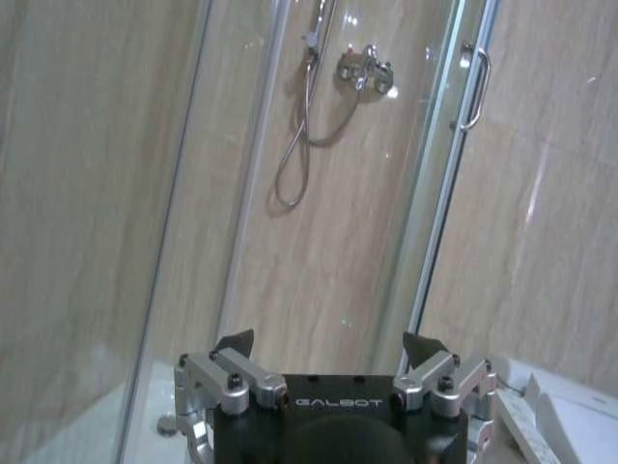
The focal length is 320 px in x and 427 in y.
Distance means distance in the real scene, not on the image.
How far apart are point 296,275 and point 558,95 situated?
1031 millimetres

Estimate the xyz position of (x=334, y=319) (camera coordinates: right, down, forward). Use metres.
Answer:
(0.079, 0.223, 1.110)

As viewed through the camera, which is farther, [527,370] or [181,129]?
[527,370]

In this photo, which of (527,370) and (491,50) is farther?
(491,50)

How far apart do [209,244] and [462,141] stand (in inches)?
32.78

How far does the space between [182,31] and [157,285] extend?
0.769 metres

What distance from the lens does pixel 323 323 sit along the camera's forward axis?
1110mm

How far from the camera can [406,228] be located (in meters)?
1.112

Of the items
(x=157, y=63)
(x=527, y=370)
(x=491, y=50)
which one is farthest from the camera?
(x=491, y=50)

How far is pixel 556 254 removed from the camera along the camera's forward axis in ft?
3.602

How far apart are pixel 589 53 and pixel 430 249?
3.049 feet

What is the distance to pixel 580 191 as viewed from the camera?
109.5cm

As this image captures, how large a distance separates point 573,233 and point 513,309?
0.289m

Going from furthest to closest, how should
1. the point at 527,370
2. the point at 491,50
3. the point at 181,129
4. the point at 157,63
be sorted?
the point at 491,50 → the point at 527,370 → the point at 157,63 → the point at 181,129

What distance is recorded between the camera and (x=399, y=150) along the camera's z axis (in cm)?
111.5

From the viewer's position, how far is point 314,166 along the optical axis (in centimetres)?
111.7

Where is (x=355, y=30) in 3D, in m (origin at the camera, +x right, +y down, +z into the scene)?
(0.156, -0.549, 1.126)

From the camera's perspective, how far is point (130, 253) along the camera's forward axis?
2.915 ft

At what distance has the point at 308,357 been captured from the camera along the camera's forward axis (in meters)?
1.109

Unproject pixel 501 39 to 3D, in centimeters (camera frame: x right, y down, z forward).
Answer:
(66.3, -51.3, 109.5)

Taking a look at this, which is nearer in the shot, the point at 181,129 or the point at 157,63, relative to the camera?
the point at 181,129

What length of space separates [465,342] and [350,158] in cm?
63.8

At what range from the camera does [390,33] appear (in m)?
1.121
